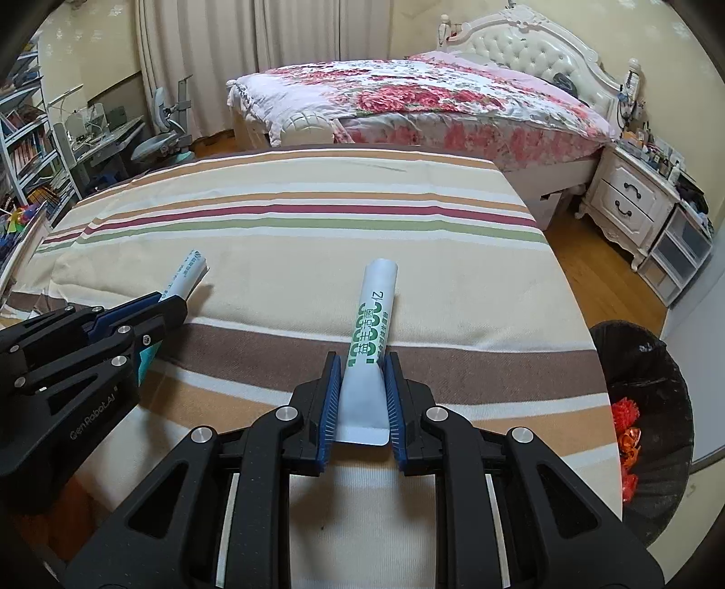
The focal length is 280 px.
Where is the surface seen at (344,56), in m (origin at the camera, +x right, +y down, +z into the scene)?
(-0.194, -2.352, 2.049)

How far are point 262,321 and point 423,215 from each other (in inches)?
5.49

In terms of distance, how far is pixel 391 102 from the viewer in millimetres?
480

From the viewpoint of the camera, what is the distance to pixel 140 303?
0.405ft

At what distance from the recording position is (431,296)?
0.512 ft

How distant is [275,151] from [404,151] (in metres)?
0.158

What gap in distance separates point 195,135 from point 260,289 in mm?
2796

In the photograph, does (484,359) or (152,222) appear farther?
(152,222)

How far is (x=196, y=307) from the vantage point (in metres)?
0.154

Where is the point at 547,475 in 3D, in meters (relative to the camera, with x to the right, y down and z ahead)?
(0.048, 0.048, 0.050)

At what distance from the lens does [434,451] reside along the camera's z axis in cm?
6.6

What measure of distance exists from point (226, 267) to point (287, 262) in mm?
45

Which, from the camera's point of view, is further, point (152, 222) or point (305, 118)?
point (305, 118)

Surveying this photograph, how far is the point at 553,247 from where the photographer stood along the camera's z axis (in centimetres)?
112.7

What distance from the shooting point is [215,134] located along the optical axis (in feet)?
6.895

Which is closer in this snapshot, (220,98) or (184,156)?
(184,156)

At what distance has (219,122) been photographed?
6.645ft

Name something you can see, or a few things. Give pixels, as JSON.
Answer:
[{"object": "black-lined trash bin", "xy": [653, 408]}]
